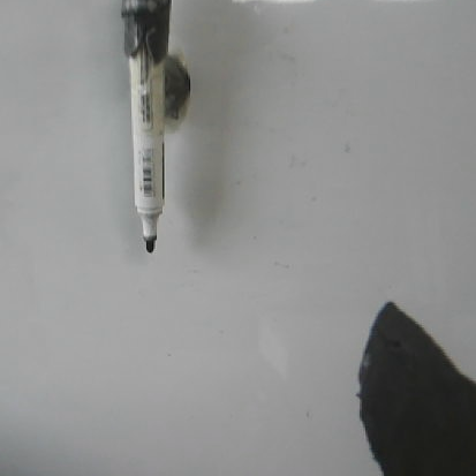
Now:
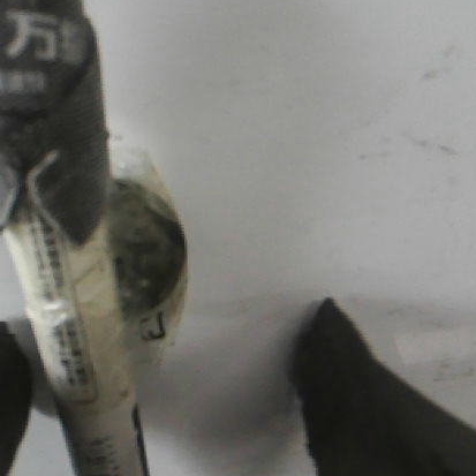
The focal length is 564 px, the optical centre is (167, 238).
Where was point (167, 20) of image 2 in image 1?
out of view
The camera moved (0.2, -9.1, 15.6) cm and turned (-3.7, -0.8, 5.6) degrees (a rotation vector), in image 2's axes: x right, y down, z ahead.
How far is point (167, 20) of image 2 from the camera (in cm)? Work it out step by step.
Same point in image 1: out of view, so can't triangulate
Depth ≈ 10.2 cm
